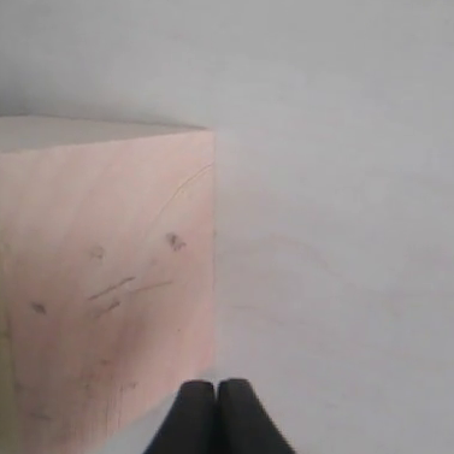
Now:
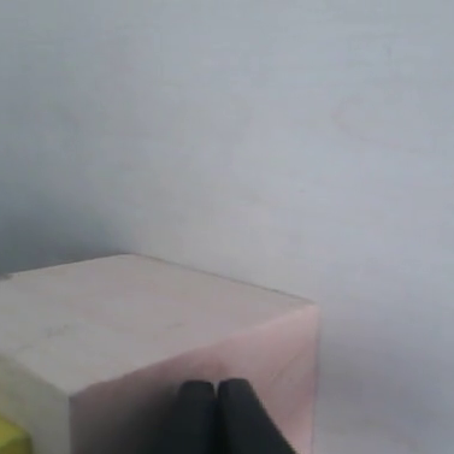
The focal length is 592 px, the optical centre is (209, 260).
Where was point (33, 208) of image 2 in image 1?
out of view
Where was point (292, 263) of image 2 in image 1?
[194, 93]
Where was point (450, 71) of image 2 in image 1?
out of view
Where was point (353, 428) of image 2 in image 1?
[247, 241]
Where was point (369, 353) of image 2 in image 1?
[262, 170]
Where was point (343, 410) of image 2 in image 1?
[239, 226]
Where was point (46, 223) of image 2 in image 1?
out of view
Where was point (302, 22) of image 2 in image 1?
out of view
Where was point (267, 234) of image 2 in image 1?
[171, 67]
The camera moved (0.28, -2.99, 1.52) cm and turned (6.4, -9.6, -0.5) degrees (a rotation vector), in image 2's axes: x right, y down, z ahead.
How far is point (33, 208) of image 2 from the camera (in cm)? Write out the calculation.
Match in image 1: out of view, so can't triangulate
Estimated depth ~ 25.1 cm
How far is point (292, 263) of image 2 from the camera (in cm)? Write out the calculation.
Match in image 1: (194, 93)
Lens distortion: small
Corrected for the turn = (194, 93) rotated by (-6.4, 9.6, 0.5) degrees = (294, 162)
Shift in y = 162 - 263 = -101 px
Pixels from centre = 162 - 260 = -98 px
Depth = (focal length * move down - pixels from centre * move ahead) / shift = (592 * (-2.99) - (-98) * 1.52) / (-101) = (-1770.08 - (-148.96)) / (-101) = -1621.12 / (-101) = 16.1 cm
